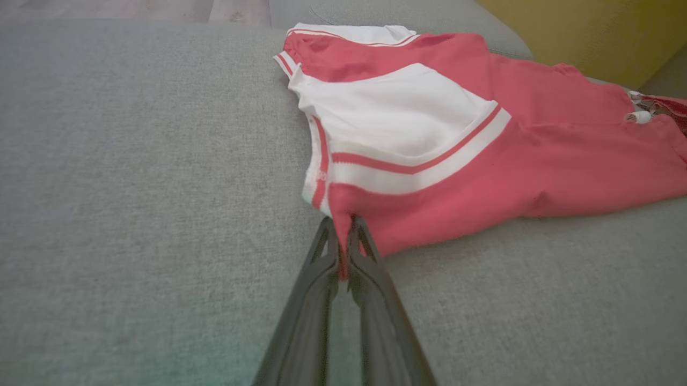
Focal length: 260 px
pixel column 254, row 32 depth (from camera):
9.7 in.
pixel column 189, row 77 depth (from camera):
7.0 in.
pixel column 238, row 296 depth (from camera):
3.9 in.
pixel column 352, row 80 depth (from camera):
7.8 in.
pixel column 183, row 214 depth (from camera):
4.5 in.
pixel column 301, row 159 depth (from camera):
5.9 in.
